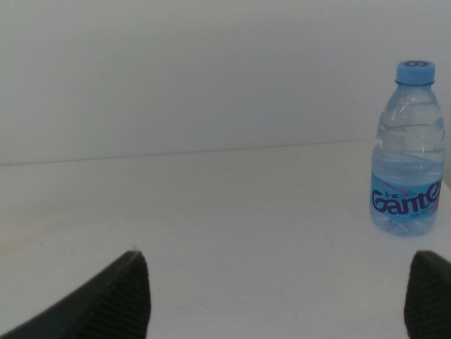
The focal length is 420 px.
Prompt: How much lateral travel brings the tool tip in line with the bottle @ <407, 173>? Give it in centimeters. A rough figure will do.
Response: 13 centimeters to the right

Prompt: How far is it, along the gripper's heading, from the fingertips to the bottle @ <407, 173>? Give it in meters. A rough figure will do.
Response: 0.26 meters

